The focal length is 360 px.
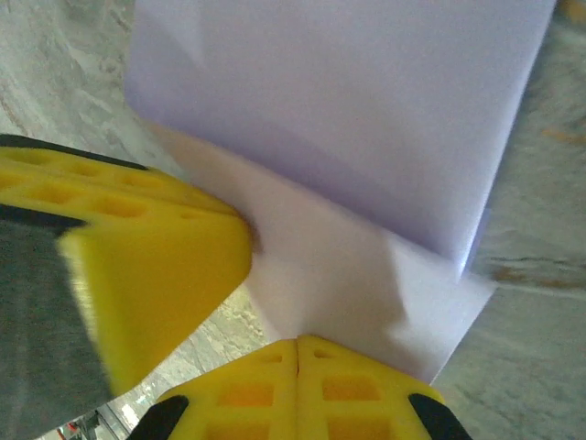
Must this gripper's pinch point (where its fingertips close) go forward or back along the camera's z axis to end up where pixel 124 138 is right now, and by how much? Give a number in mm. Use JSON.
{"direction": "forward", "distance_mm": 38}

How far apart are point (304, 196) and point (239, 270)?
0.078 ft

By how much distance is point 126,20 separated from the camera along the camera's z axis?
109 millimetres

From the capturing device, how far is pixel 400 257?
0.067 meters

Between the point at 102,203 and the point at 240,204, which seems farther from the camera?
the point at 240,204

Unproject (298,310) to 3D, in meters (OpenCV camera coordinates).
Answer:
(0.001, 0.022, 0.090)

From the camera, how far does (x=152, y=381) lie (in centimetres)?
18.4

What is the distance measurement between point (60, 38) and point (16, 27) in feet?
0.193

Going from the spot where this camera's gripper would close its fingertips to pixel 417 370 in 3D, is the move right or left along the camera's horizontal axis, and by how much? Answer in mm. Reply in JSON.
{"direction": "right", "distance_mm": 24}

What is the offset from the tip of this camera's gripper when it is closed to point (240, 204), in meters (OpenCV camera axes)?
(-0.015, -0.039, 0.001)

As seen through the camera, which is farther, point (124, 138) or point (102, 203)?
point (124, 138)

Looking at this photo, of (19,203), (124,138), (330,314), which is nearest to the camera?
(19,203)

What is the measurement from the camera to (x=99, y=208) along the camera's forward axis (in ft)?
0.236

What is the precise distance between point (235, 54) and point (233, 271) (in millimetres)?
50

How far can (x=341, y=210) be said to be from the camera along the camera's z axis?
0.073 meters

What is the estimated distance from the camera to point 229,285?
83mm

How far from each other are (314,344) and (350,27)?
68 millimetres

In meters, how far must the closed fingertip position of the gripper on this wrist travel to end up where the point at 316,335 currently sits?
0.010

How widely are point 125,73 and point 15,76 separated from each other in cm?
13.6

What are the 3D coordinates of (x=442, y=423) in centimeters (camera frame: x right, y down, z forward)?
(2.3, 3.2, 5.5)

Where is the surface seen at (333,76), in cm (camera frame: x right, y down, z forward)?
(0.7, -2.7, 6.7)

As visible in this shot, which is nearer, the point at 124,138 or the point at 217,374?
the point at 217,374

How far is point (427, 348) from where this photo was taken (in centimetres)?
6.8

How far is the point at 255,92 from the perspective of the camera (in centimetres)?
8.1

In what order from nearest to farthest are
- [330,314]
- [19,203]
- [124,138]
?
1. [19,203]
2. [330,314]
3. [124,138]

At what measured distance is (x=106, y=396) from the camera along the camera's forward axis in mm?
69
